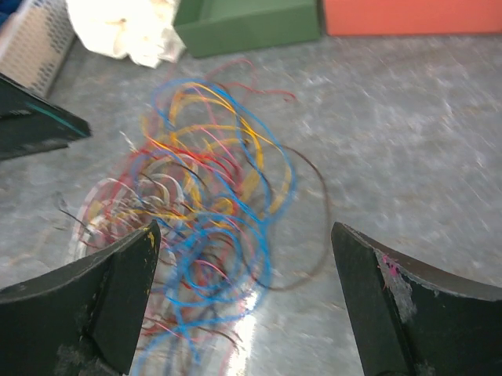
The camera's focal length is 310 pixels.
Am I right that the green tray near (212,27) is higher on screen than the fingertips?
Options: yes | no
yes
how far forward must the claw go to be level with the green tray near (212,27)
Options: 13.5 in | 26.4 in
13.5 in
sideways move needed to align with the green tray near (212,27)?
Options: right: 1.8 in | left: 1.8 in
left: 1.8 in
